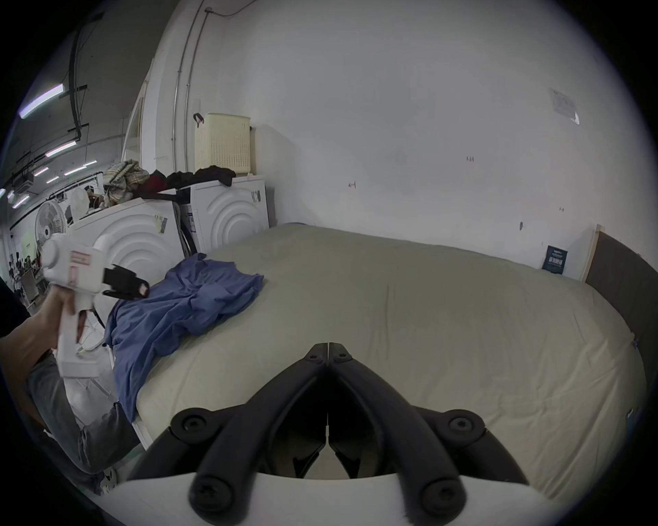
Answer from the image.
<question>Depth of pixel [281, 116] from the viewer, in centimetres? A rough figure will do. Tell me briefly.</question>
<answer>That's 110 centimeters.</answer>
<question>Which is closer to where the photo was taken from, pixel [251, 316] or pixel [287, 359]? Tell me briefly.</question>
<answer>Closer: pixel [287, 359]</answer>
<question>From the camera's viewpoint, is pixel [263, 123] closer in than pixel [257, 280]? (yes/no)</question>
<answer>No</answer>
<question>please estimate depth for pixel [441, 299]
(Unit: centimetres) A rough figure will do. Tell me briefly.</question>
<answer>Looks like 47 centimeters.</answer>
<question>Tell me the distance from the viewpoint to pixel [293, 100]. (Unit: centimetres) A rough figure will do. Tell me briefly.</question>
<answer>Approximately 102 centimeters.</answer>
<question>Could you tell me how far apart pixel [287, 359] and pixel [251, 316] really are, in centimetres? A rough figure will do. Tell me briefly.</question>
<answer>Approximately 16 centimeters.</answer>
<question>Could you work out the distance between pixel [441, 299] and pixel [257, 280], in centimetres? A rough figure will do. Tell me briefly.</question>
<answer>About 52 centimeters.</answer>
